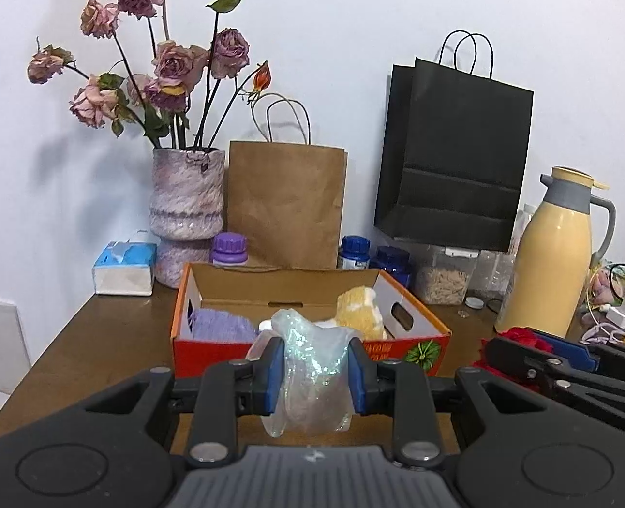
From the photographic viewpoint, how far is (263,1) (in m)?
0.551

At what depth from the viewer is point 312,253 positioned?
0.636 m

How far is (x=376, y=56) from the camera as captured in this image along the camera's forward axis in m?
0.611

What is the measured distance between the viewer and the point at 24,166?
584mm

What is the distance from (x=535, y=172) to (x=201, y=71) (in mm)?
739

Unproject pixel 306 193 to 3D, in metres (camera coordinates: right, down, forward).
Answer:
(-0.010, -0.103, 0.607)

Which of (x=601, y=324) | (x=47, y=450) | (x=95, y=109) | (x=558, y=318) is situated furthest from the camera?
(x=601, y=324)

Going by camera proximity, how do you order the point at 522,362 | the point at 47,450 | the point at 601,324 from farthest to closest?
the point at 601,324 > the point at 522,362 > the point at 47,450

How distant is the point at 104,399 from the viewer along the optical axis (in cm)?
7.4

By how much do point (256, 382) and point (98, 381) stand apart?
0.347 m

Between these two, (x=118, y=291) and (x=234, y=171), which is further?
(x=234, y=171)

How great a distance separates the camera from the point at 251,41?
0.577 metres

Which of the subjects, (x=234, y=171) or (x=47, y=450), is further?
(x=234, y=171)

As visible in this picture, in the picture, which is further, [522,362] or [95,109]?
[95,109]

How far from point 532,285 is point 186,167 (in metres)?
0.581

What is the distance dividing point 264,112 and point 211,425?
2.086 ft

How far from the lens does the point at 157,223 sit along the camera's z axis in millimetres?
549

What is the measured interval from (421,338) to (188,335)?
0.271 metres

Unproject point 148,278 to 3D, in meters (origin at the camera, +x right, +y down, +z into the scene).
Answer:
(-0.267, 0.040, 0.545)

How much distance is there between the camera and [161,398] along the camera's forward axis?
7.9 centimetres

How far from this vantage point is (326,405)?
0.134 meters

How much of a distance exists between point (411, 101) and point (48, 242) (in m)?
0.791

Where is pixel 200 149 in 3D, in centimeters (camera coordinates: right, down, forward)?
(-17.6, -16.3, 53.1)
